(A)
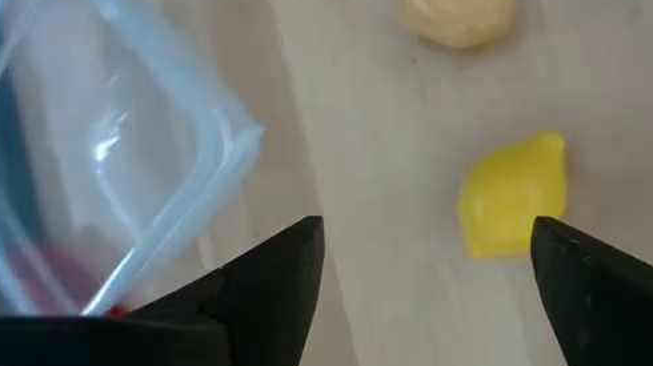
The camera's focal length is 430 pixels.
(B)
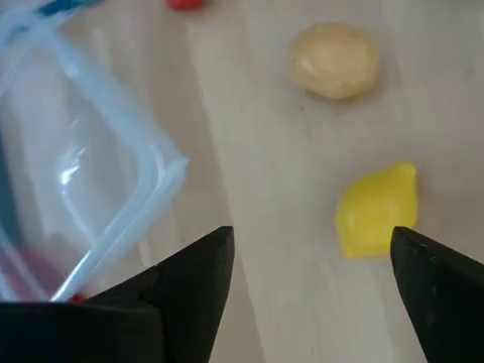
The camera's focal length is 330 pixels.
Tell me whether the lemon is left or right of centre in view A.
right

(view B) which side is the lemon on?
right

